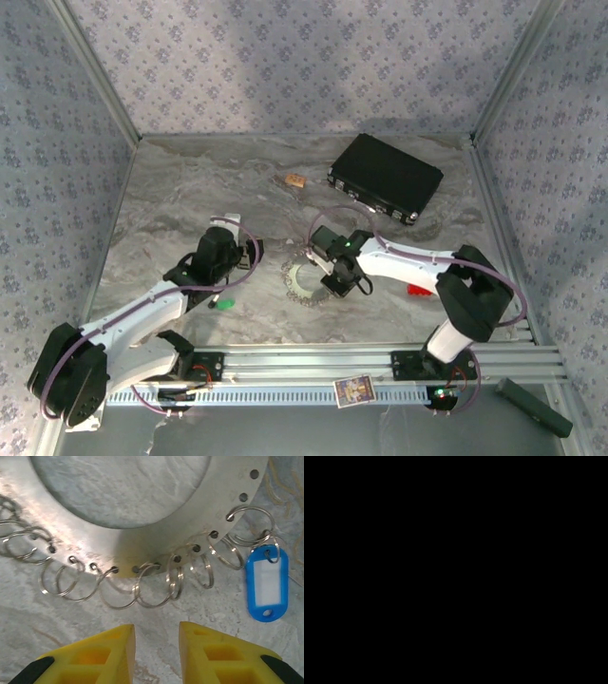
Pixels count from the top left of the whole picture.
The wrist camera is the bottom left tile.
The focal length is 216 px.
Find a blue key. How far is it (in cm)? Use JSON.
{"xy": [266, 582], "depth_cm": 12.2}
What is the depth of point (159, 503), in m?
0.11
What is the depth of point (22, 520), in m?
0.11
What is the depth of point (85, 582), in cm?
12.2
